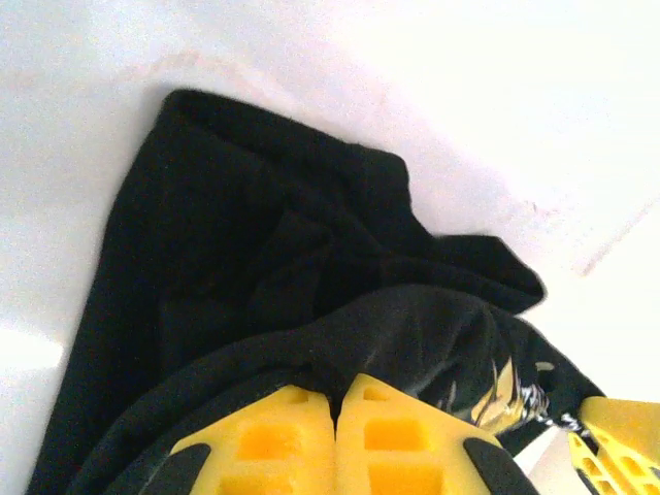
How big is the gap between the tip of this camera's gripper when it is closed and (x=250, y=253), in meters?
0.089

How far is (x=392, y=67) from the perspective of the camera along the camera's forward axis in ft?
0.585

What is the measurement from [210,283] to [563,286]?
1.185ft

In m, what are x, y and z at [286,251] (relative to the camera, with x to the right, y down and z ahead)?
(-0.019, 0.002, 0.174)

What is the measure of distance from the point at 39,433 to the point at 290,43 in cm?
18.1

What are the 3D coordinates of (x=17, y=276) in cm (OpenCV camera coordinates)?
(-10.4, 1.0, 13.2)

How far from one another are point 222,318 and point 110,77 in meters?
0.093

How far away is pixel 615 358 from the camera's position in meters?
0.575

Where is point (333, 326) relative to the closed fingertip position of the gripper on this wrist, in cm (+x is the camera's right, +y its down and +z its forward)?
(-0.1, -1.3, 1.7)

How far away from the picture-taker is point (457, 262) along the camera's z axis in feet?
0.813

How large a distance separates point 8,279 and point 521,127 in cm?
26.5

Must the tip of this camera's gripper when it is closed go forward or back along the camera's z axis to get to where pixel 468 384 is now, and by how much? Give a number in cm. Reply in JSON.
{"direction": "forward", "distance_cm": 6.2}

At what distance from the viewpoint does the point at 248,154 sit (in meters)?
0.156

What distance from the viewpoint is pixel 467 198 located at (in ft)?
0.815

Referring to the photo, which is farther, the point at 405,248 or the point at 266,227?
the point at 405,248

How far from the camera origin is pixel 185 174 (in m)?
0.146

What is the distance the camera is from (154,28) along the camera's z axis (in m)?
0.124

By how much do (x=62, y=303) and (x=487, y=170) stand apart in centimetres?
22.8

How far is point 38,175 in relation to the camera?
0.407ft

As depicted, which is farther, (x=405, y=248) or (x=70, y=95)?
(x=405, y=248)

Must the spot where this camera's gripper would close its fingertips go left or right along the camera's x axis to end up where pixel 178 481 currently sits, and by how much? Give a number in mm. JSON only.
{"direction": "left", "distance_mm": 22}

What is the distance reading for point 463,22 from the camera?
18.9 cm

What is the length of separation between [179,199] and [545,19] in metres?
0.215

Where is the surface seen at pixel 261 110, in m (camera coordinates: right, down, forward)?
(-0.026, -0.051, 0.153)

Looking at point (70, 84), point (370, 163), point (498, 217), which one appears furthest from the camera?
point (498, 217)

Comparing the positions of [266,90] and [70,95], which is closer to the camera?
[70,95]

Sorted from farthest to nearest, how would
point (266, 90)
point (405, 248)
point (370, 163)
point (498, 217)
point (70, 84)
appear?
1. point (498, 217)
2. point (405, 248)
3. point (370, 163)
4. point (266, 90)
5. point (70, 84)
